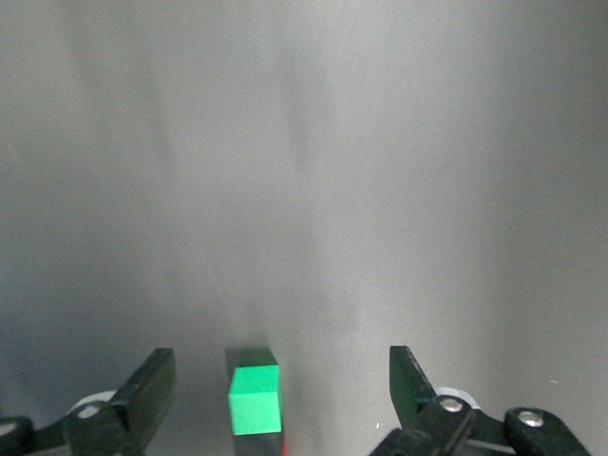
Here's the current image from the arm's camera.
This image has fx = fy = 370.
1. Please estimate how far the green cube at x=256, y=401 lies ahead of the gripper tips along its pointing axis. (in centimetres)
8.8
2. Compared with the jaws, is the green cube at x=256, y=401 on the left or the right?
left
